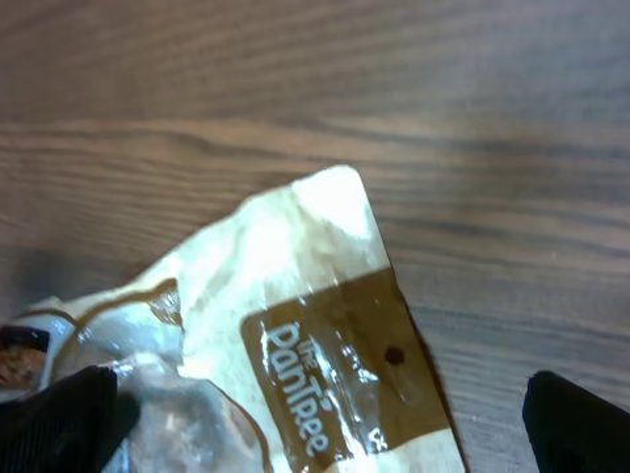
Q1. How far would I have to move to get from the surface at (444,339) to the surface at (171,44) in a straight line? Report lengths in mm. A rough figure will do.
A1. 175 mm

Q2. Camera-to-surface at (247,401) range? Report lengths in mm. A rough figure will do.
A2. 199 mm

Q3. I'd like the distance from the camera to the surface at (596,346). Report lengths in mm. A rough figure will do.
A3. 147 mm

Q4. am i right that the surface at (171,44) is further from camera than the surface at (554,326)
A4. yes

Q5. How far does the surface at (444,339) lie from the point of view of this shot? Report lengths in mm. A rough figure will do.
A5. 168 mm

Q6. am i right that the surface at (345,78) is further from camera than the surface at (549,103)
A6. yes

Q7. Taking depth into account, what's the distance between the surface at (549,103) and the surface at (345,78)? Report lengths in mm. A rough figure will do.
A7. 73 mm

Q8. how far is it the surface at (247,401) to the surface at (554,326)
Report lengths in mm. A rough figure will do.
A8. 135 mm

